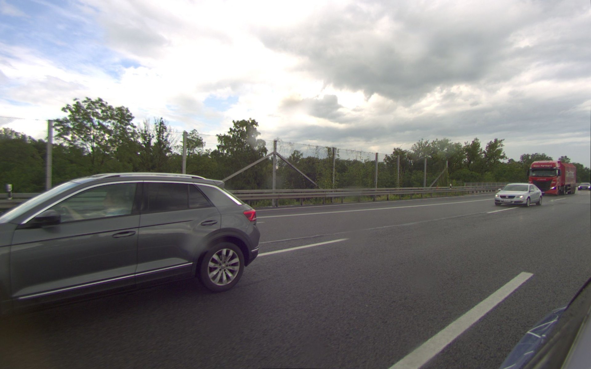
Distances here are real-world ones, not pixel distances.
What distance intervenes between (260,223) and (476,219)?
8324 mm

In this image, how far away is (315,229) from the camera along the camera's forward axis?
9.24 meters

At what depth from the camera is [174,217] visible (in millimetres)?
3665

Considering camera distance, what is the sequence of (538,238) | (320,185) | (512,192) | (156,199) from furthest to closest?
(320,185) > (512,192) > (538,238) > (156,199)

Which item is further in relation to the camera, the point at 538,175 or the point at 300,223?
the point at 538,175

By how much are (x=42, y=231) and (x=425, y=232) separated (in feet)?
28.5

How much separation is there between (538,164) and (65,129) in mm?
55750

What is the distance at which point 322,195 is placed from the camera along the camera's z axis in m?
20.7

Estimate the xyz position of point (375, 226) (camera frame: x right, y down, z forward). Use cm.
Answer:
(269, 141, 984)

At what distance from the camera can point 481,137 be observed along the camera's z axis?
7676 cm

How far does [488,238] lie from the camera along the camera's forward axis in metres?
7.82

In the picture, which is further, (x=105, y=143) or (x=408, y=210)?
(x=105, y=143)

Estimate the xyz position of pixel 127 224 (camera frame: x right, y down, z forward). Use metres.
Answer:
(-1.82, 0.47, 3.40)

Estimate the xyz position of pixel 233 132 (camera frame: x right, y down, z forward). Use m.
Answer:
(-10.56, -8.51, 55.73)

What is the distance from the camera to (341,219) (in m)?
11.4

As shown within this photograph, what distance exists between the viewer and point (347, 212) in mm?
14014

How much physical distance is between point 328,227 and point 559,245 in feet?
18.6

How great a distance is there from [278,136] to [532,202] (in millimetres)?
16444

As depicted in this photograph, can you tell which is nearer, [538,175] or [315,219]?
[315,219]

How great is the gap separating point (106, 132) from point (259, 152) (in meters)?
25.1

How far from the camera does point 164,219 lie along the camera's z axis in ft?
11.8

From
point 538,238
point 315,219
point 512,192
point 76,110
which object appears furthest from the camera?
point 76,110

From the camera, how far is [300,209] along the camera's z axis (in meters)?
15.2
